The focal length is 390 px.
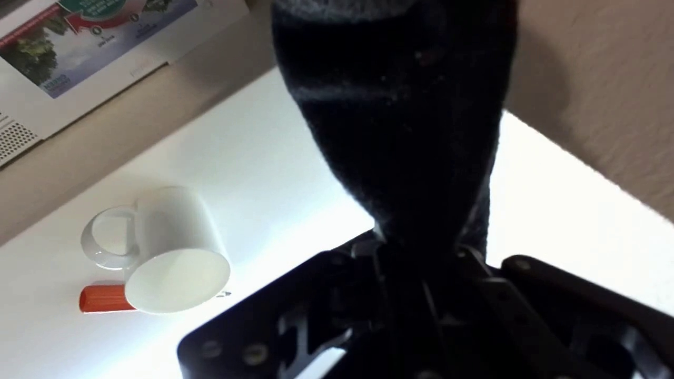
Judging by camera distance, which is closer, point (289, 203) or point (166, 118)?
point (166, 118)

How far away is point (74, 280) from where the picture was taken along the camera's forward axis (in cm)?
42.6

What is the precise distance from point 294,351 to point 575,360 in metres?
0.062

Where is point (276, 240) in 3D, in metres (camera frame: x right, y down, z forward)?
(-0.085, 0.069, 0.538)

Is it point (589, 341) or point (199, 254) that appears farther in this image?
point (199, 254)

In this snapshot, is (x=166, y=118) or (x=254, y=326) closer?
(x=254, y=326)

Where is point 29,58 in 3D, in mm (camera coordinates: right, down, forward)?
(-336, -146, 423)

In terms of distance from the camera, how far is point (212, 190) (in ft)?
1.409

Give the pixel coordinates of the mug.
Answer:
[169,226]

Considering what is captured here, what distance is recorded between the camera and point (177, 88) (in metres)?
0.455

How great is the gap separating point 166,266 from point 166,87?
0.234 meters

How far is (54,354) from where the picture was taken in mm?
491

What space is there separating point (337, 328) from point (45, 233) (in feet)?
1.243

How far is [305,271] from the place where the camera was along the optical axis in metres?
0.114

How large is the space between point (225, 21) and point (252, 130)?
181 millimetres

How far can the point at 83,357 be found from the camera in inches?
20.38

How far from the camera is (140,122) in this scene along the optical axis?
0.444 m

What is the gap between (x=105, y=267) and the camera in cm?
31.6
